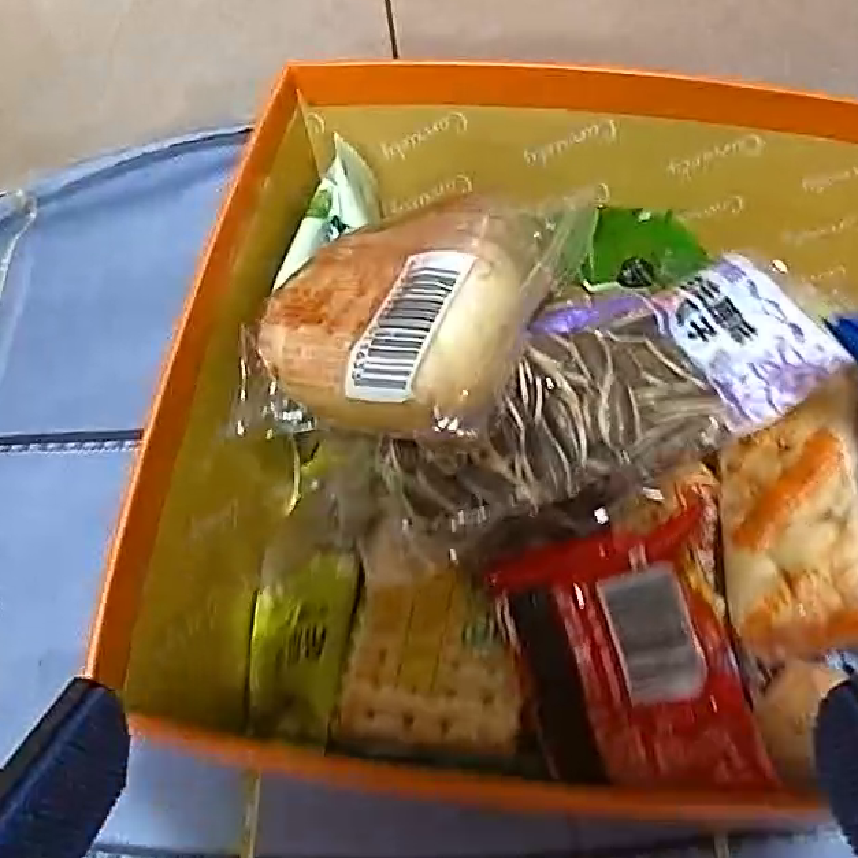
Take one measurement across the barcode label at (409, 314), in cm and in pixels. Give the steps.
Physical size ≈ 4.0 cm
Endpoints: (367, 400), (440, 252)
Size in pixels = √((440 − 367)² + (400 − 252)²) = 165 px
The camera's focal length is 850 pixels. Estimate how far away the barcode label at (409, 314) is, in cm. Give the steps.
Depth = focal length × physical size ÷ size in pixels = 850 × 4.0 ÷ 165 = 20.6 cm
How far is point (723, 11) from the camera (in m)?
0.307
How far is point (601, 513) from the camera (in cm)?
20.2
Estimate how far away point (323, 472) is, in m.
0.245
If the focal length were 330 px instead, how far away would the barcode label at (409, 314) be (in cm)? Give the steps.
Depth = focal length × physical size ÷ size in pixels = 330 × 4.0 ÷ 165 = 8.0 cm
